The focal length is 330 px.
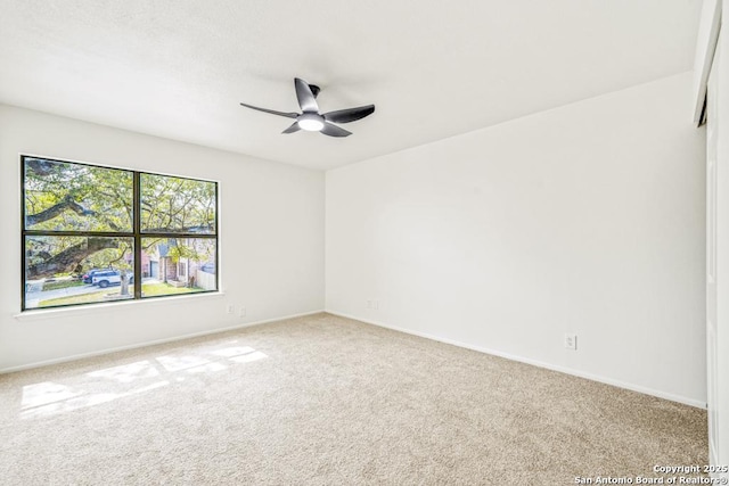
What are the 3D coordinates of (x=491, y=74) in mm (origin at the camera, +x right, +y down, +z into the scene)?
(923, -1225, 2361)

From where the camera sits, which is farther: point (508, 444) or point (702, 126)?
point (702, 126)

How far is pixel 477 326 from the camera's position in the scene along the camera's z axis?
11.5 feet

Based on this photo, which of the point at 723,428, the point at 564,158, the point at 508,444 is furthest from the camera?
the point at 564,158

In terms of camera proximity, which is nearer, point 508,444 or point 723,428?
point 723,428

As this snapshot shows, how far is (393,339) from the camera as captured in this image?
12.8ft

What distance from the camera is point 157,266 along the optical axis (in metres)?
3.86

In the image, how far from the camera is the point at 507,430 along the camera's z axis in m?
2.03

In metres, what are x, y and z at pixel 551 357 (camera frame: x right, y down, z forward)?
(1.71, 1.05, 2.97)

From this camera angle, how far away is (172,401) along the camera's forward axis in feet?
7.93

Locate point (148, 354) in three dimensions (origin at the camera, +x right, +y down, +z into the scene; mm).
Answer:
(-2237, 1157, 3369)

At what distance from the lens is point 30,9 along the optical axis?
1.70 m

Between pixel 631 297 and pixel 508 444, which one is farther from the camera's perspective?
pixel 631 297

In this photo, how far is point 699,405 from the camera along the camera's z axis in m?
2.27

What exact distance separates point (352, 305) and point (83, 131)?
12.3 feet

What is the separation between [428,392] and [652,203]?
2222 millimetres

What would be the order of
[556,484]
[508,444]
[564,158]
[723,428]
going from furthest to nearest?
[564,158] → [508,444] → [556,484] → [723,428]

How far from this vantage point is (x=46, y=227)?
3.13 meters

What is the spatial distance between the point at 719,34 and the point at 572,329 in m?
2.19

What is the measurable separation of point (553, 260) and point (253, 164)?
12.6 ft

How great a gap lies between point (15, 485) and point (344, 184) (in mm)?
4318

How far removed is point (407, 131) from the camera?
3.53 m

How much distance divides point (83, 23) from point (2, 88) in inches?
58.9
